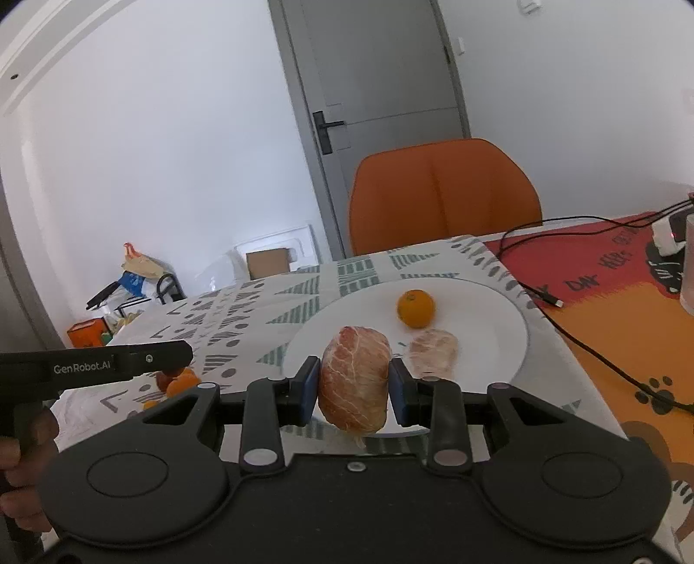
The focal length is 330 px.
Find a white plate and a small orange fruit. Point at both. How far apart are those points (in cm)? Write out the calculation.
White plate: pixel (488, 324), depth: about 26.9 cm
Small orange fruit: pixel (415, 304), depth: about 30.7 cm
Gap across the image: about 6.2 cm
Depth gap = 30.7 - 26.9 = 3.8 cm
Total distance = sqrt(gap across the image^2 + depth gap^2) = sqrt(6.2^2 + 3.8^2) = 7.3 cm
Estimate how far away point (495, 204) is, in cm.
72.1
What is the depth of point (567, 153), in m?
0.785
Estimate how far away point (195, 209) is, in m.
1.652
